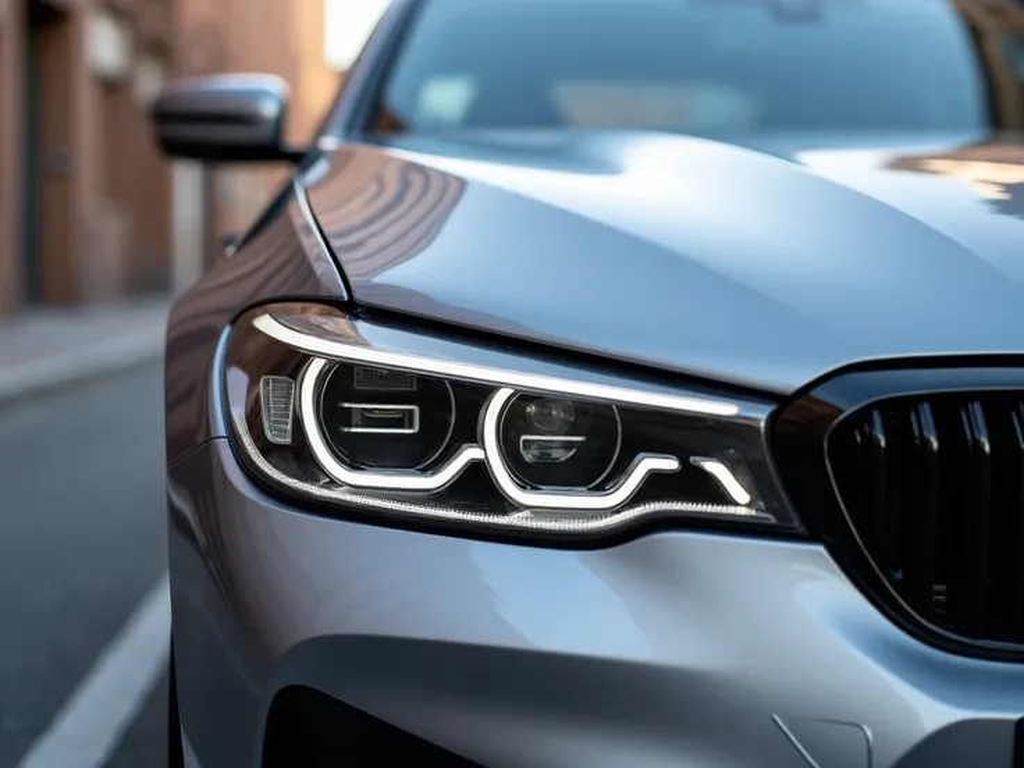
the black mirror cap at (224,118) z-depth (meters) = 3.48
the headlight housing at (483,433) depth from viewpoint (meters) = 2.07
the led halo ring at (560,497) depth (meters) = 2.04
point (1016,643) range from camera (meters) = 1.98
point (397,77) depth (from camera) (meters) = 3.49
point (822,337) distance to camera (meters) = 2.04
point-to-point distance the led halo ring at (560,497)–the headlight housing at (483,433) (meters) = 0.10
